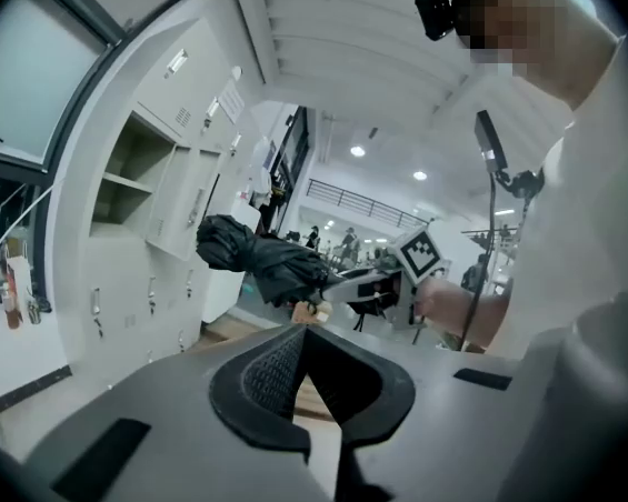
**Question:** farther from camera: the point at x=375, y=194 than the umbrella at x=258, y=265?
**Answer:** yes

**Question:** farther from camera: the point at x=255, y=249 than the point at x=256, y=139?
**Answer:** no

**Question:** farther from camera: the point at x=297, y=335 than the point at x=425, y=243?
**Answer:** no

**Question:** farther from camera: the point at x=273, y=139 than the point at x=176, y=310?
**Answer:** yes

**Question:** Determine the distance from the umbrella at x=258, y=265 to the point at x=297, y=335. Reply in plain English.
**Answer:** Straight-line distance, the umbrella at x=258, y=265 to the point at x=297, y=335: 6.6 in.

